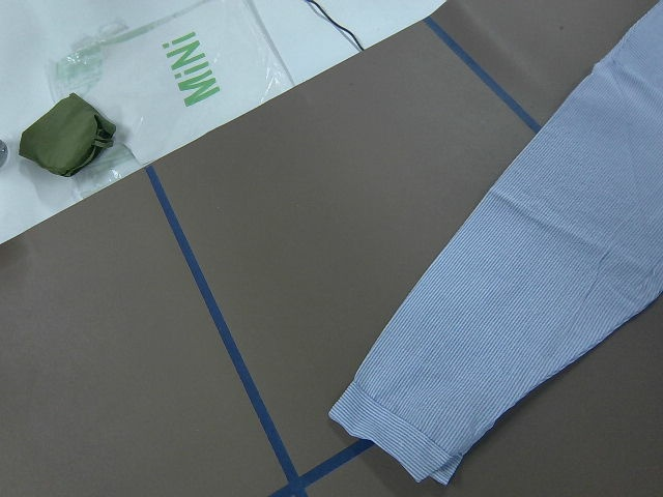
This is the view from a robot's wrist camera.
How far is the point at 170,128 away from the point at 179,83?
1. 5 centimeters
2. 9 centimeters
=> 2
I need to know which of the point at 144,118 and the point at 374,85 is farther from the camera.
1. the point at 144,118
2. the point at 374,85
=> 1
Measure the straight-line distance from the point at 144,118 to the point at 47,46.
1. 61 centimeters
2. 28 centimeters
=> 2
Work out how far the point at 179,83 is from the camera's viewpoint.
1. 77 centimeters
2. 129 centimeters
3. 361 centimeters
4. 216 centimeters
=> 1
